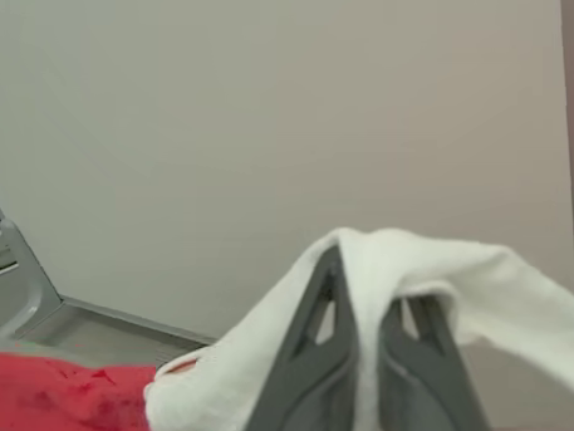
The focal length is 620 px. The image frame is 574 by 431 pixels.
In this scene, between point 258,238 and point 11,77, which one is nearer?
point 258,238

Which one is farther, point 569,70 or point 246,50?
point 246,50

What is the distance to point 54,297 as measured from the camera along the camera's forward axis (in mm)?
1178

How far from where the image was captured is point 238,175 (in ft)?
2.310

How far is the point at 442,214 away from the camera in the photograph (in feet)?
1.822

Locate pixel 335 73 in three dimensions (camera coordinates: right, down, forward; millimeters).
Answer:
(44, -127, 548)

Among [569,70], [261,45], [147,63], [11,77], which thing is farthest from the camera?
[11,77]

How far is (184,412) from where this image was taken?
13.6 cm

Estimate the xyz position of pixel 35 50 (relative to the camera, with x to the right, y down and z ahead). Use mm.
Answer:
(-312, -206, 805)

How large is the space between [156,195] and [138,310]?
0.288 metres

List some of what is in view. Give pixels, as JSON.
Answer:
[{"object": "white sleeve", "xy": [531, 321]}]

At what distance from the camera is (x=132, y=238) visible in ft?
3.031

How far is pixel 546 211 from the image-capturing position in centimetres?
49.0

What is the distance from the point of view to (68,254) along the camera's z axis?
1.080 meters

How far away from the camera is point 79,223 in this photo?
99.5cm

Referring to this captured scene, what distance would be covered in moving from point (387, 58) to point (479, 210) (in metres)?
0.154

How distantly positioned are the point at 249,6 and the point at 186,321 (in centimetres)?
53.6

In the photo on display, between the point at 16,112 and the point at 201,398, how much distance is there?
882 mm
